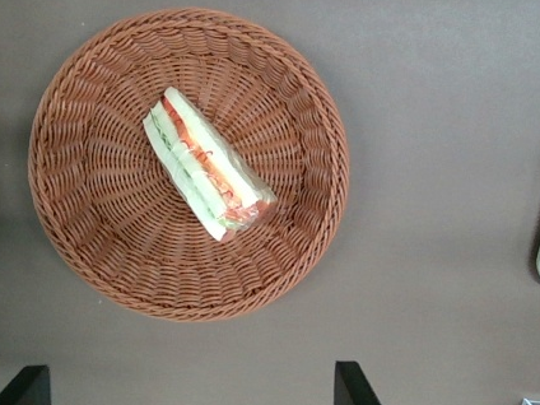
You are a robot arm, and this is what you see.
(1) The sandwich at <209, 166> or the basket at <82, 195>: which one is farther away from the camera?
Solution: the basket
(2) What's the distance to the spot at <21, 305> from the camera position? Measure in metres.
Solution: 0.536 m
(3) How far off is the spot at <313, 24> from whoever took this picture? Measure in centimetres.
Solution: 47.4 cm
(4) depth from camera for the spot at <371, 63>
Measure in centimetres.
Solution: 48.6 cm
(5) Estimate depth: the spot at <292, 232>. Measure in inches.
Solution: 19.6 in
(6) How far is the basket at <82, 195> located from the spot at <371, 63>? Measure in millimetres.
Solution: 315 mm
